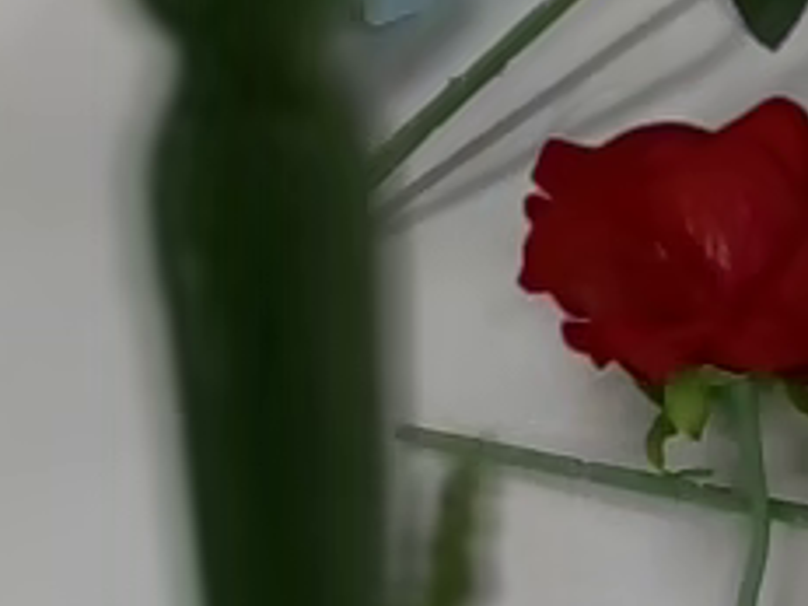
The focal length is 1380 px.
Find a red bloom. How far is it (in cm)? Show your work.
Pixel: (746, 246)
Edge pixels: (687, 126), (733, 374)
Span in pixels = √((733 - 687)² + (374 - 126)²) = 252 px
Actual span ≈ 5.8 cm
Depth = focal length · actual span / span in pixels = 1380 · 5.8 / 252 = 31.8 cm
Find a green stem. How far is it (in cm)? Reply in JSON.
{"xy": [480, 75], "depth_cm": 42.3}
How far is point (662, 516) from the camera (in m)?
0.35
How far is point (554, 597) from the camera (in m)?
0.35
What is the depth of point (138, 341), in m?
0.49
